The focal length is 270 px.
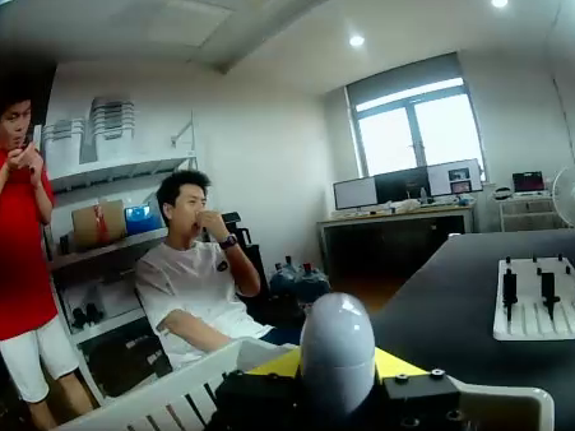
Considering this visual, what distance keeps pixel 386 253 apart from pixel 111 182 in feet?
10.004

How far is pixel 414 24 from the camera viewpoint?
1871 mm

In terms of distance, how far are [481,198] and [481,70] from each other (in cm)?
151.4

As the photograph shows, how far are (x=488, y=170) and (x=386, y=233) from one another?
147.3cm

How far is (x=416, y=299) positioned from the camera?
38.8 cm

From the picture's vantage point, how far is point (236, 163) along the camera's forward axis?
2531 millimetres

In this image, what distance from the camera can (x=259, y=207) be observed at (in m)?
2.649

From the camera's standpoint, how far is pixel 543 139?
5.672 ft

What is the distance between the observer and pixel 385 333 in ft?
1.009

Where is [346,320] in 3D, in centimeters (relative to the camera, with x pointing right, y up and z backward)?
(1.8, -3.4, -8.0)

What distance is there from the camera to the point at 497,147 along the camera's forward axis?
84.47 inches

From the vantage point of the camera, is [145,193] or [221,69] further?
[221,69]

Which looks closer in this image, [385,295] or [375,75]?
[385,295]

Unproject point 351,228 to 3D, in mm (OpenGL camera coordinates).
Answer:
(823, -169, -3410)

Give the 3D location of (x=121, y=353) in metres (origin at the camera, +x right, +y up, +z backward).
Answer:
(-1.072, -0.783, -1.264)

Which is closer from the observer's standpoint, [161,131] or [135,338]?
[135,338]

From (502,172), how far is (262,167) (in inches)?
100.69

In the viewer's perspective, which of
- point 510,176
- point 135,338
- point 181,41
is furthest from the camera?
point 510,176

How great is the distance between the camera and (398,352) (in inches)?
10.02

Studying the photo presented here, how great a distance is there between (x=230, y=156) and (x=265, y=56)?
1.094 metres

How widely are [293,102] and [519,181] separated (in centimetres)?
271.4

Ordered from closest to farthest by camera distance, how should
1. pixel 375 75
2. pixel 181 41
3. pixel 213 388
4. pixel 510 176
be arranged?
pixel 213 388 → pixel 181 41 → pixel 510 176 → pixel 375 75

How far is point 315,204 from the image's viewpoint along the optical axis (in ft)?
10.515
